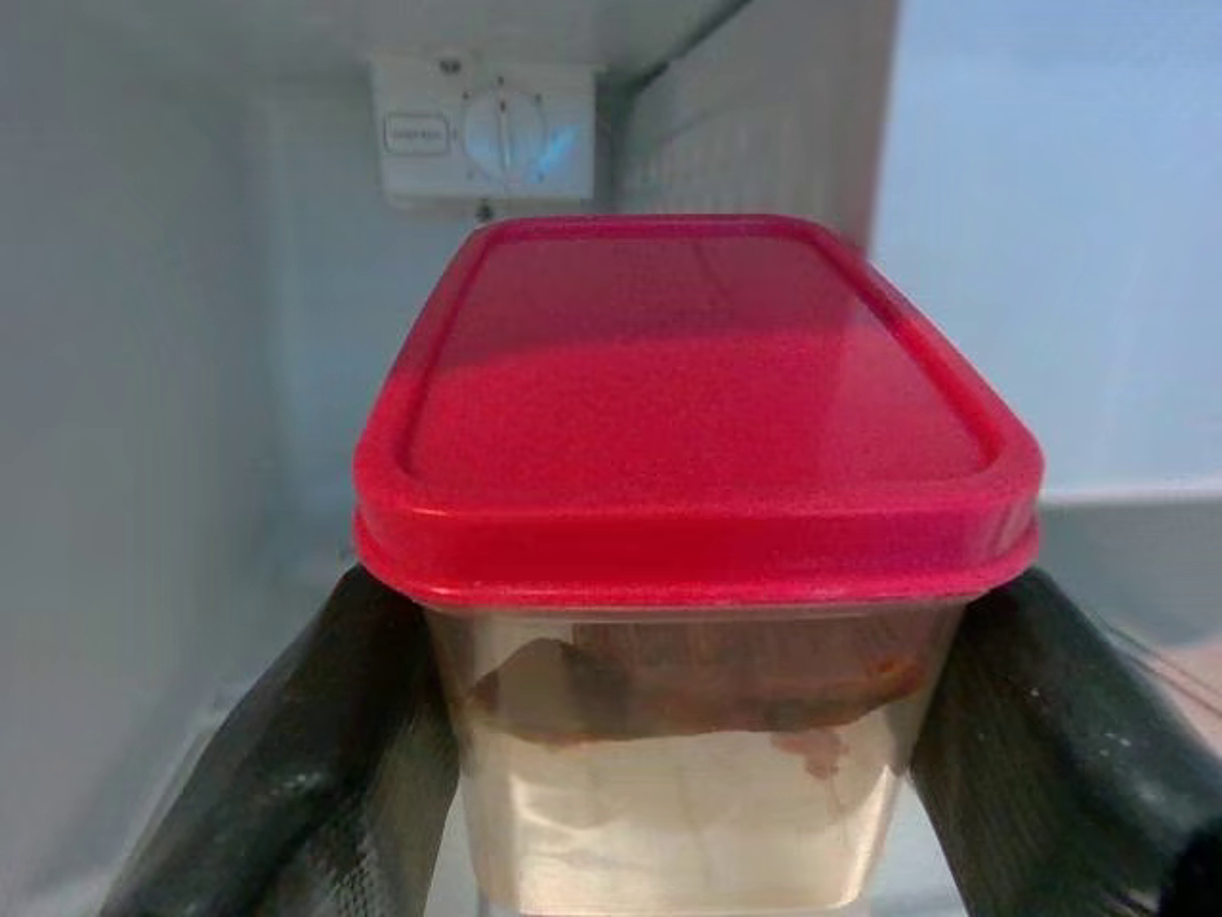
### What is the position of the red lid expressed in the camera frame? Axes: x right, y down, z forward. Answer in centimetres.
(0.7, -0.5, 7.3)

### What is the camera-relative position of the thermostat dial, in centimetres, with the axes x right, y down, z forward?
(-4.8, -13.6, 32.9)

